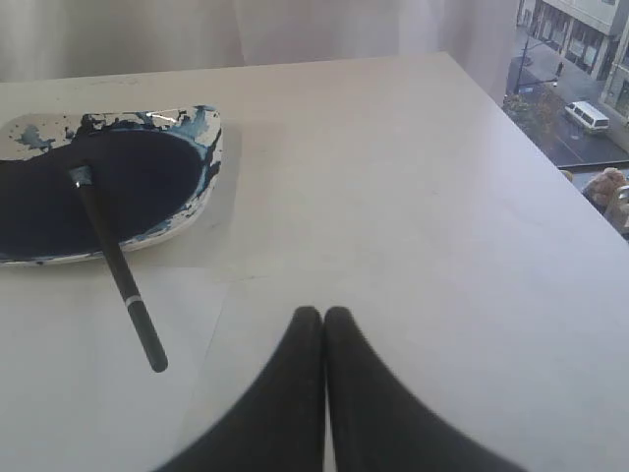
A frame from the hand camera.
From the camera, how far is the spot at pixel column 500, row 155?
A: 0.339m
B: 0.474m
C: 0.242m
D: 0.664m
B
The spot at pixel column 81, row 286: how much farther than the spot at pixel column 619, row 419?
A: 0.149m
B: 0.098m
B
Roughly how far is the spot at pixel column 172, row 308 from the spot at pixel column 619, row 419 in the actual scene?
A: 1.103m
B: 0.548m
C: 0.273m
C
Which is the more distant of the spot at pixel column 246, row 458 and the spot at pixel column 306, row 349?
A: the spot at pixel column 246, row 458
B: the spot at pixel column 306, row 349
B
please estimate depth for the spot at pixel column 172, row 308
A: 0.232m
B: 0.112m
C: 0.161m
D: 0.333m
D
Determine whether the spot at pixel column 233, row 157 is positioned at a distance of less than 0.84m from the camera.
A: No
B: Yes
B
